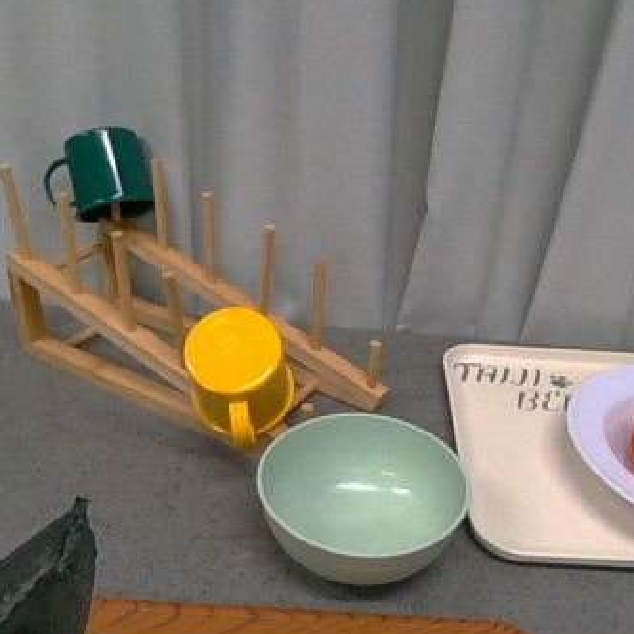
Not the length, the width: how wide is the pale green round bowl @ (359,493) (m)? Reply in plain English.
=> The pale green round bowl @ (359,493) measures 0.132 m across.
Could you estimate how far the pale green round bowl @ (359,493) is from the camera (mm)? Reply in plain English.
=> The distance from the camera to the pale green round bowl @ (359,493) is 543 mm.
